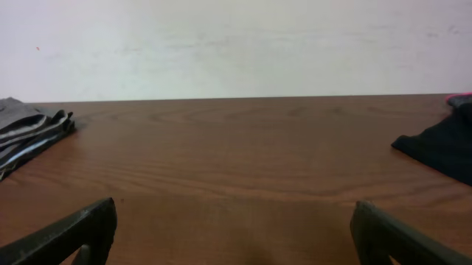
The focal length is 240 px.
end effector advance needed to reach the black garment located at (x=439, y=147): 0.250 meters
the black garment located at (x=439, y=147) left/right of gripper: Right
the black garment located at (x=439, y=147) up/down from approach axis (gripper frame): 0.102 meters down
